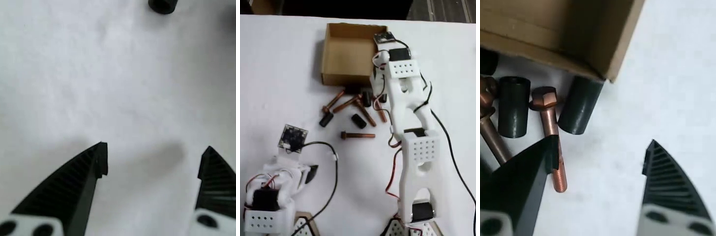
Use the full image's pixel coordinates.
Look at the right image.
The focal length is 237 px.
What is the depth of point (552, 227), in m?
0.181
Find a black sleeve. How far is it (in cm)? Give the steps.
Location: (513, 107)
Edge pixels: (509, 137), (515, 76)
Span in pixels = √((515 - 509)² + (137 - 76)²) = 61 px
True span ≈ 3.7 cm
Distance from the camera = focal length × true span / span in pixels = 237 × 3.7 / 61 = 14.4 cm
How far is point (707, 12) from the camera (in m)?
0.128
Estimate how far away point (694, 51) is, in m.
0.135
